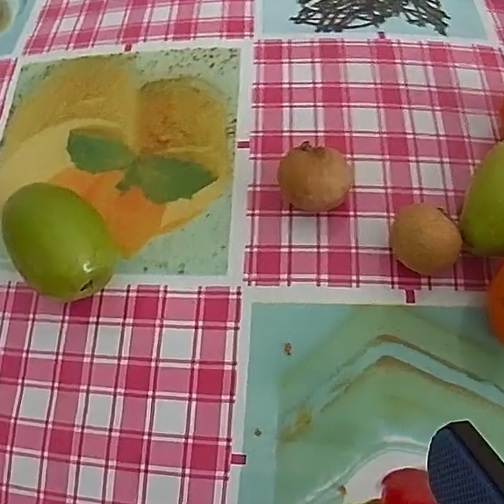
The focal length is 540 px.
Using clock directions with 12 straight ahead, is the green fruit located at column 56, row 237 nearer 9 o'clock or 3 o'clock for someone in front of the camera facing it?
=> 3 o'clock
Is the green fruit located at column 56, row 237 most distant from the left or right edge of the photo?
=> right
